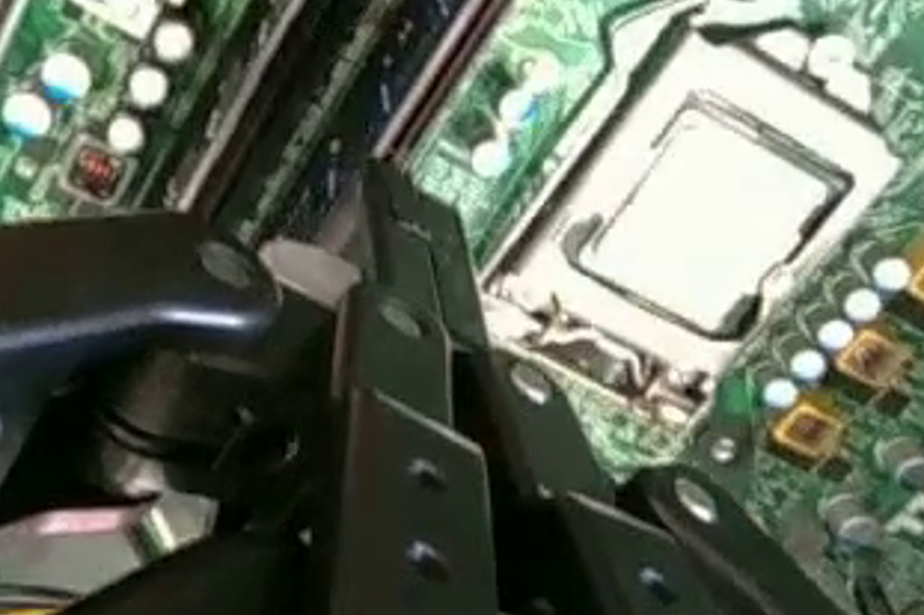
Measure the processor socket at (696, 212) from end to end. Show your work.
Real size ≈ 6.5 cm
Edges: (597, 383), (781, 70)
Size in the image = √((781 - 597)² + (383 - 70)²) = 363 px
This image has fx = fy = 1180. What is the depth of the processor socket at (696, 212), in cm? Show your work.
Distance from the camera = focal length · real size / size in the image = 1180 · 6.5 / 363 = 21.1 cm
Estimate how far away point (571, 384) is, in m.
0.226
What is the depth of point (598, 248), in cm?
20.7
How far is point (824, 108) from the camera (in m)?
0.194
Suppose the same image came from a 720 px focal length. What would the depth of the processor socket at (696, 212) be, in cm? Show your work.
Distance from the camera = focal length · real size / size in the image = 720 · 6.5 / 363 = 12.9 cm
